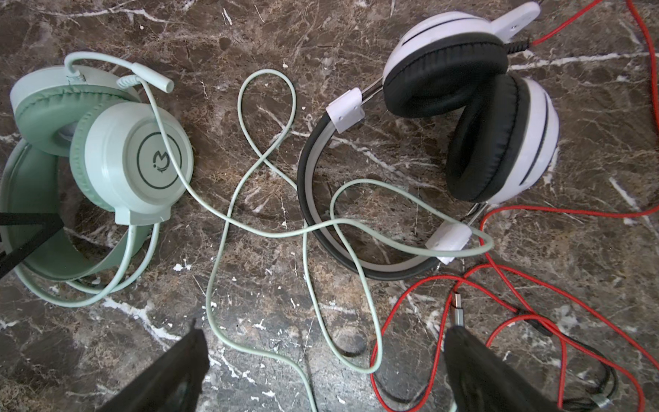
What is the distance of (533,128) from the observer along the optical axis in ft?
0.548

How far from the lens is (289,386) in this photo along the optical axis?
25.9 cm

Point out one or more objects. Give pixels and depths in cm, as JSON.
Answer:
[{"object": "white-and-black headphones", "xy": [473, 105], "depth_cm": 21.6}]

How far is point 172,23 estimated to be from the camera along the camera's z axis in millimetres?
317

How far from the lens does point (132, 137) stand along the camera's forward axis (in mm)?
214

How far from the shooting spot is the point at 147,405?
0.214ft

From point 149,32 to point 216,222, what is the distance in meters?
0.257

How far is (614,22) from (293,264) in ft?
1.384

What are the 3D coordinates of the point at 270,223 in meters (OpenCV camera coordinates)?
(-0.066, 0.018, 0.278)

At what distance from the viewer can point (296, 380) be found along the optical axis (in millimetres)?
259

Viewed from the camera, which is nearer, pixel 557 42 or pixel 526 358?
pixel 526 358

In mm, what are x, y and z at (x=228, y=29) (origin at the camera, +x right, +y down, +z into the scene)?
(-128, -209, 308)

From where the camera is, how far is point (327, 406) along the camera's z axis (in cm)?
25.4

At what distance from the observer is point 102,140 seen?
201 mm

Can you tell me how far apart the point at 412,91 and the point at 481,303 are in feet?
0.656

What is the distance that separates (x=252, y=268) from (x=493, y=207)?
25.9 centimetres

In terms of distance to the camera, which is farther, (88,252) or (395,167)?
(88,252)

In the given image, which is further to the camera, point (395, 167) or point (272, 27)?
point (272, 27)
